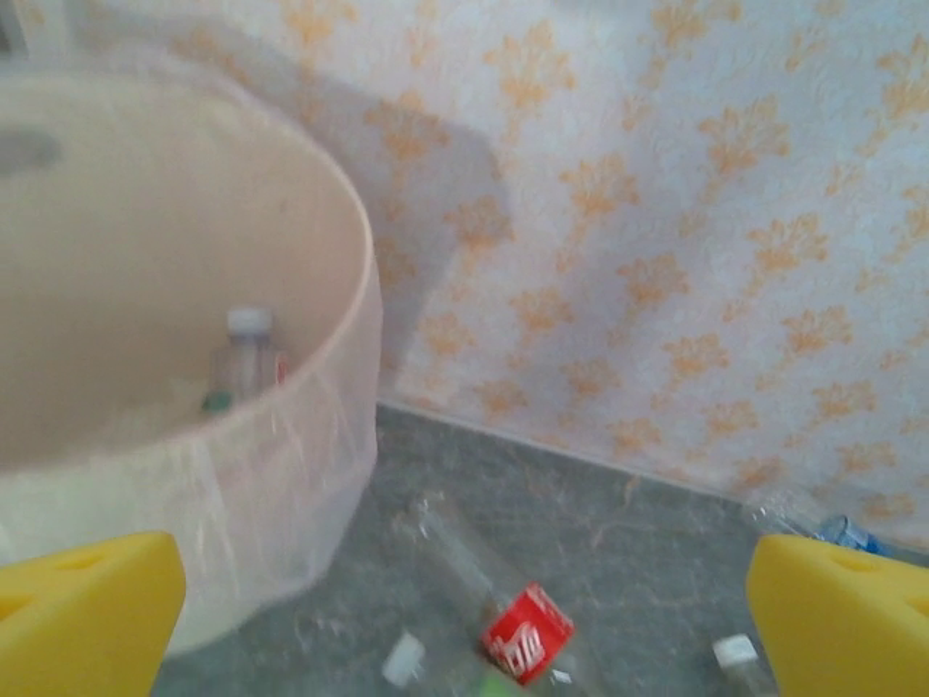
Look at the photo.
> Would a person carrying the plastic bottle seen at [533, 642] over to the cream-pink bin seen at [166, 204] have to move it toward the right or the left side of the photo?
left
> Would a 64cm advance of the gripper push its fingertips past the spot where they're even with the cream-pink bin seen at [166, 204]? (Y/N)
Y
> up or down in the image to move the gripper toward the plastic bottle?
down
